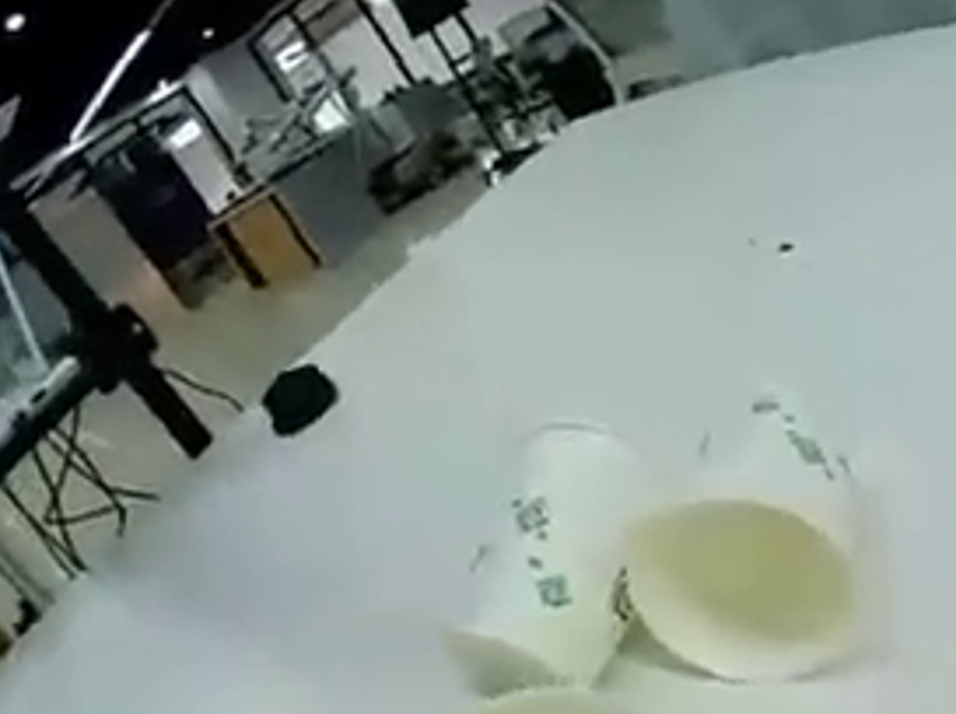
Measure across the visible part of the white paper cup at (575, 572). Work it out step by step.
Physical size ~ 4.7 cm
Edge pixels: (492, 539), (622, 591)
Size in pixels = sqrt((622 - 492)**2 + (591 - 539)**2) = 140 px
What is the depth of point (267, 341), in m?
4.28
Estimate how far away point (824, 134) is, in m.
0.52
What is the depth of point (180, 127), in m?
5.59
